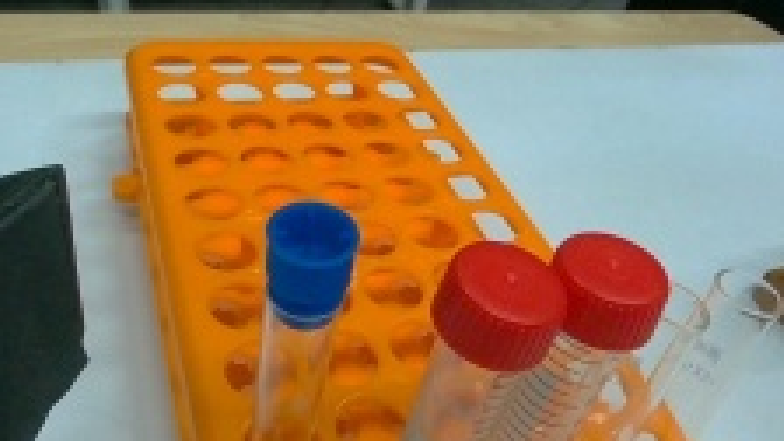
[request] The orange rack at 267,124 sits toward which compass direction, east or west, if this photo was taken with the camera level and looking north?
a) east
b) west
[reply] b
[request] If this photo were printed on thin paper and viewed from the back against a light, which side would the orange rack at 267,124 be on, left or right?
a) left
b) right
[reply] b
